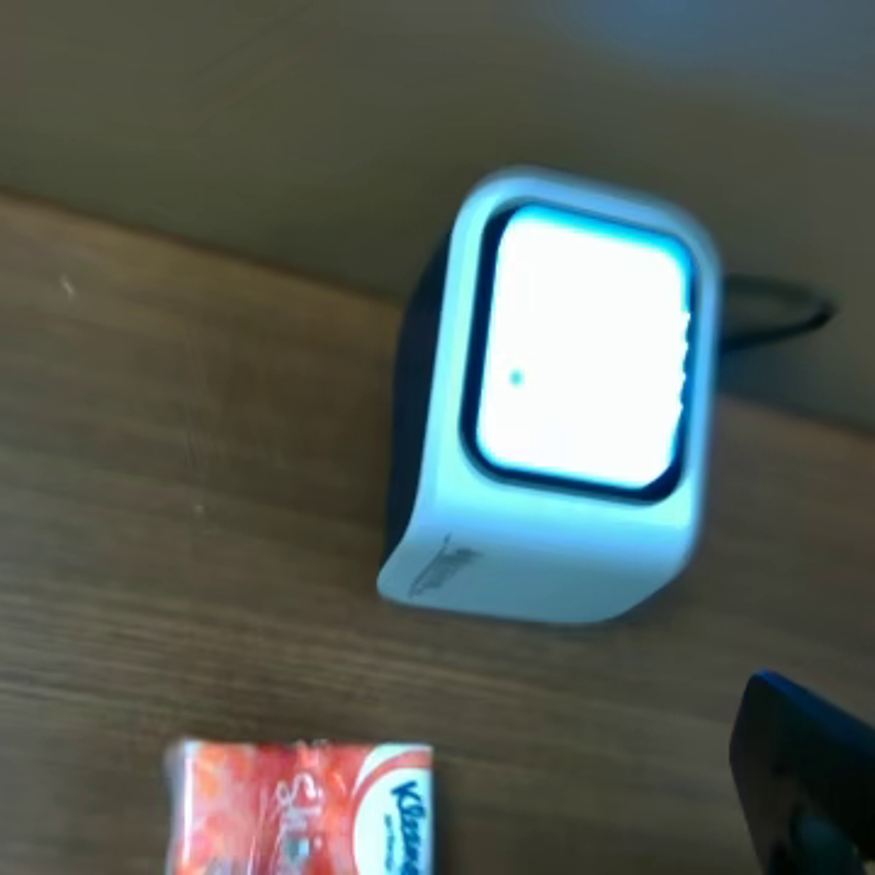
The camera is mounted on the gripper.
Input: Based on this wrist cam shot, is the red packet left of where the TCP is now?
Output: yes
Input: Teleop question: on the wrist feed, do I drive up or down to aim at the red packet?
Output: down
